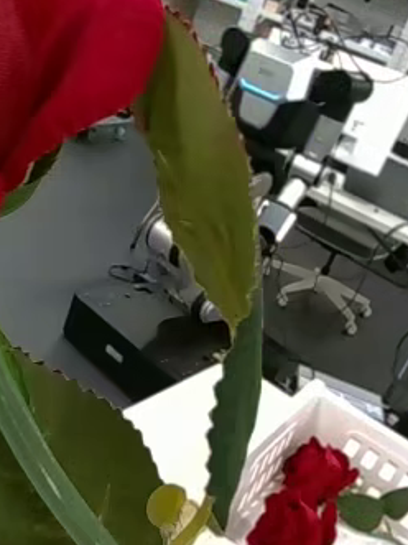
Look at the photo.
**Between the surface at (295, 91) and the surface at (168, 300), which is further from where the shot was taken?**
the surface at (168, 300)

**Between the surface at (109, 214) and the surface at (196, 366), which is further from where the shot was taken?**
the surface at (109, 214)

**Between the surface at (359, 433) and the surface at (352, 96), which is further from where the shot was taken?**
the surface at (352, 96)

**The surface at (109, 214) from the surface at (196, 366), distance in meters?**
1.94 m

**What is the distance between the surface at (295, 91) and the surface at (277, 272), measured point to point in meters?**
2.01 m

